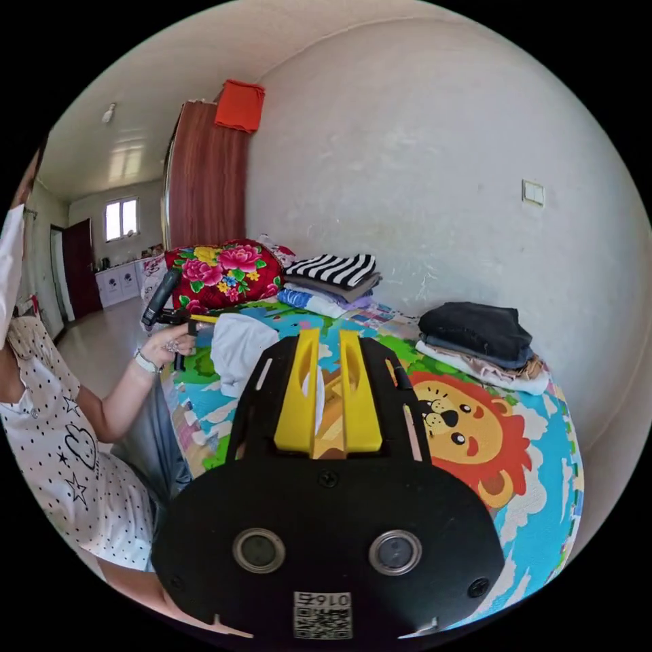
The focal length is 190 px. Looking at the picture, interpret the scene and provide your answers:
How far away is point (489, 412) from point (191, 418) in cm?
85.0

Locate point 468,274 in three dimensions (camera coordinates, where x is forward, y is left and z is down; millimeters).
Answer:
(848, -773, -309)

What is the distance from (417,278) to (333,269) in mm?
506

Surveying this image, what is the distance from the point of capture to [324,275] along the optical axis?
1.008 metres

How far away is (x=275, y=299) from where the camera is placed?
1284 millimetres

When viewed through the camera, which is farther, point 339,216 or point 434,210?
point 339,216

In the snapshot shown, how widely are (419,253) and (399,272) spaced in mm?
172

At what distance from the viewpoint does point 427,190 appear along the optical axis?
32.05 inches

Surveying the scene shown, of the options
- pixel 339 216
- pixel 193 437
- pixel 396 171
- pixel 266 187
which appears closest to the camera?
pixel 193 437

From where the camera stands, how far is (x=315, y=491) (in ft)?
0.137

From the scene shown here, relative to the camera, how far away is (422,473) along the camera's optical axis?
0.144 ft

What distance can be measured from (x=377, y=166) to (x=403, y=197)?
28.0 cm

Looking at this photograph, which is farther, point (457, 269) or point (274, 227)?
point (274, 227)

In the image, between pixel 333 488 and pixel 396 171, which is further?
pixel 396 171

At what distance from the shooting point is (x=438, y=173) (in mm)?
733

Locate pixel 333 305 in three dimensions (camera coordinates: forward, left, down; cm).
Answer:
(103.3, -3.5, -13.5)

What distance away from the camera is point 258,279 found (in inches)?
48.41

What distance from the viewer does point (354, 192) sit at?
107.9 cm

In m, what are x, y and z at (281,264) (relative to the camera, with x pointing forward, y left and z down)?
(1.345, 0.339, -0.490)

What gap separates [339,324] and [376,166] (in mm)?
1034

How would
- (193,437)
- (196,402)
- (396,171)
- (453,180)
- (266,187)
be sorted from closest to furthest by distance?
1. (193,437)
2. (196,402)
3. (453,180)
4. (396,171)
5. (266,187)

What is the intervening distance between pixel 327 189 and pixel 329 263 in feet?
1.973

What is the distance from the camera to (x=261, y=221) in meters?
1.722
